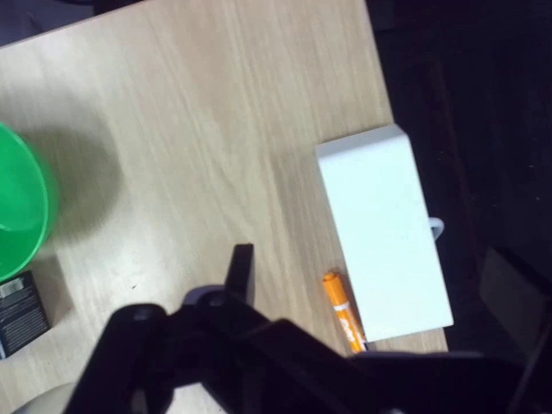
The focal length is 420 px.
nearest to cam (pixel (522, 315)|pixel (277, 60)):
Pixel (522, 315)
pixel (406, 62) depth estimate:
107cm
pixel (366, 25)-pixel (511, 140) closer to camera:
Pixel (366, 25)
